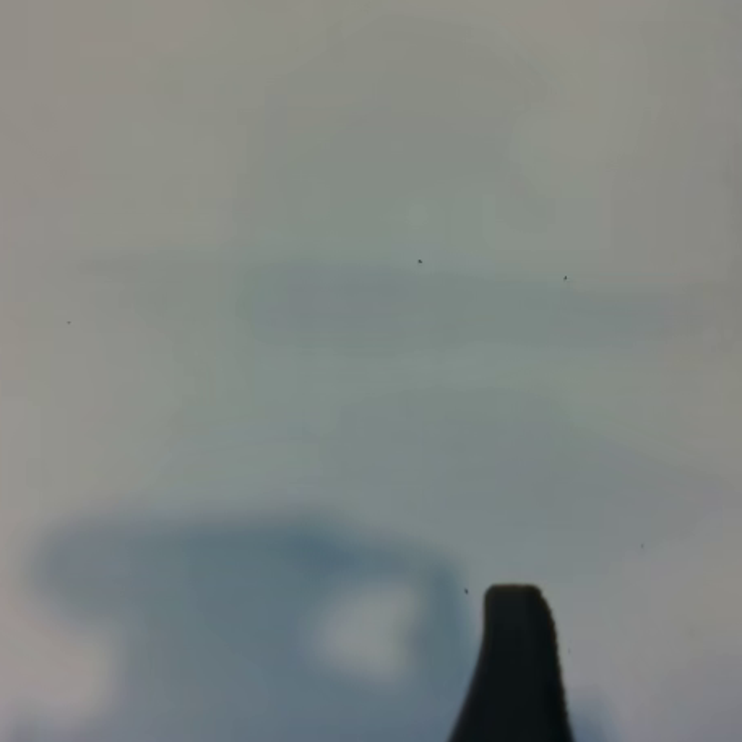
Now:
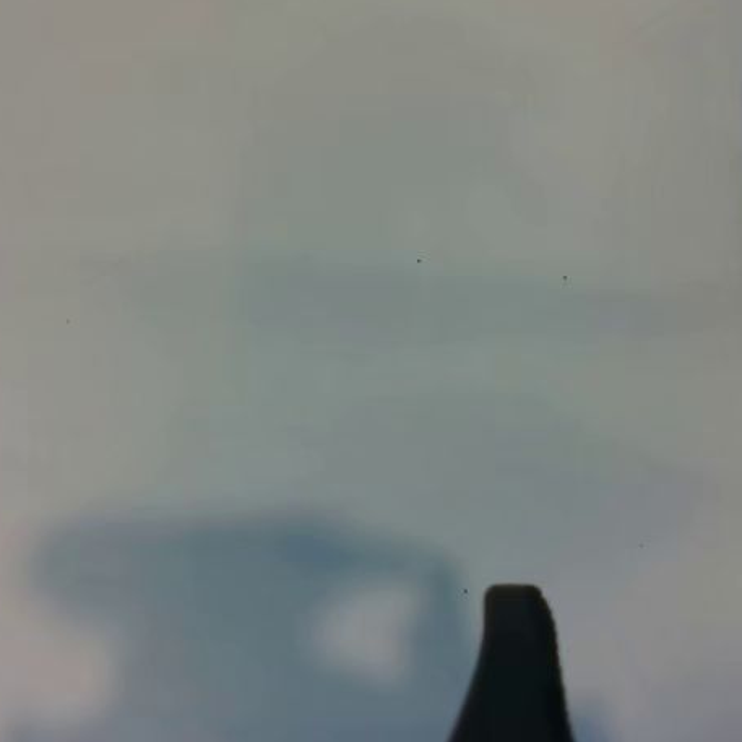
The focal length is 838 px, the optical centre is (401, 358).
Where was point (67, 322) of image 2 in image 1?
[67, 324]
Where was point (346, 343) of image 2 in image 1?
[346, 344]
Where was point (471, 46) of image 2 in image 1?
[471, 47]
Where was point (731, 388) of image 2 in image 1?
[731, 389]
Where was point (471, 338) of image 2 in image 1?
[471, 339]
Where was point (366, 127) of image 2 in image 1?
[366, 128]
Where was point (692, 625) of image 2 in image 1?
[692, 627]
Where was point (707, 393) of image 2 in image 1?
[707, 394]
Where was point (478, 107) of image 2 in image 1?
[478, 109]
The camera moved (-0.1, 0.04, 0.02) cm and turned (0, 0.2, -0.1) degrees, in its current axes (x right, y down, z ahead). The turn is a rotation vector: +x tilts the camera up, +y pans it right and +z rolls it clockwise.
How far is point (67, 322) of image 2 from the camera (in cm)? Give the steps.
In image 1: (67, 324)
Lens distortion: small
Corrected for the turn = (67, 324) rotated by (0, -0.2, 0.1) degrees = (64, 323)
Parallax in x = 64 - 67 = -3 px, too small to triangulate
Depth ≈ 29.1 cm
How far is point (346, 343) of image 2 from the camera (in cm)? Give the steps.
In image 1: (346, 344)
Lens distortion: small
Corrected for the turn = (346, 344) rotated by (0, -0.2, 0.1) degrees = (343, 344)
Parallax in x = 343 - 346 = -3 px, too small to triangulate
Depth ≈ 28.6 cm
